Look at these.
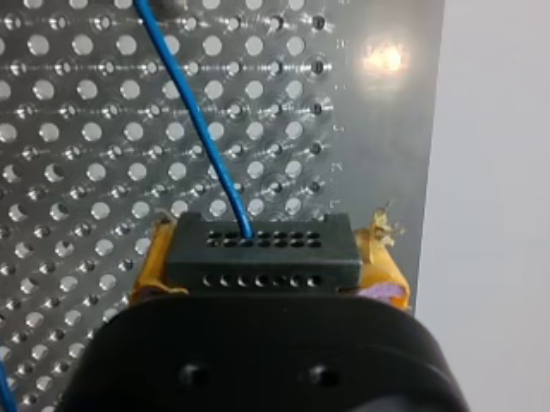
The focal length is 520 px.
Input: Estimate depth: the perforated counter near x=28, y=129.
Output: About 264 millimeters
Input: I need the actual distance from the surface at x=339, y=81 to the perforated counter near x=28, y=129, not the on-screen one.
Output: About 166 millimeters
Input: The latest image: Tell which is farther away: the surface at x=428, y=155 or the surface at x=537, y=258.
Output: The surface at x=537, y=258
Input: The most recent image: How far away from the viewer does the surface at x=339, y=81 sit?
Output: About 288 millimeters
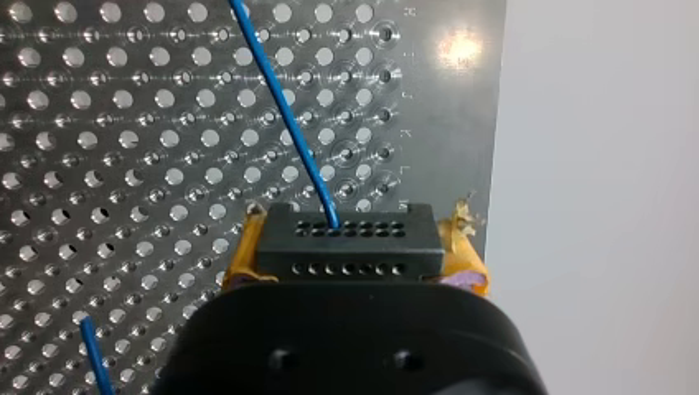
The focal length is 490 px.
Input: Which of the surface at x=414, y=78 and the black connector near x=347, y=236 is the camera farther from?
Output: The surface at x=414, y=78
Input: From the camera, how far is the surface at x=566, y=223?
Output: About 356 millimeters
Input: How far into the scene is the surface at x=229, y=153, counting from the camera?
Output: About 290 millimeters
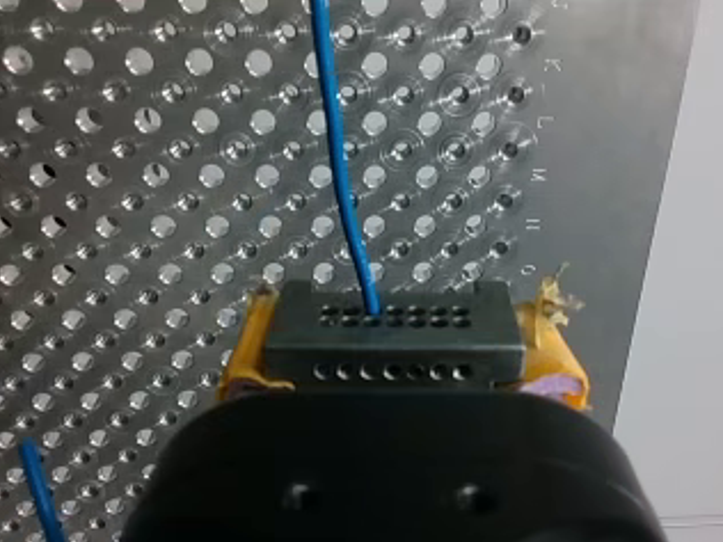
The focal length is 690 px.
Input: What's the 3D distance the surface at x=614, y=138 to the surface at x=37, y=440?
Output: About 293 millimeters
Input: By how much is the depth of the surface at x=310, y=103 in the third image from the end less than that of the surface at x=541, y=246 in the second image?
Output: 70 millimeters
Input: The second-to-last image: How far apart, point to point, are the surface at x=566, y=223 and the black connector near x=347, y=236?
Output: About 284 millimeters
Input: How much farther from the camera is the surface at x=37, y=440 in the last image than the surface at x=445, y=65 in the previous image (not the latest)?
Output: 44 millimeters
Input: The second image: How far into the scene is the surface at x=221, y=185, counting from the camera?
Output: About 294 millimeters
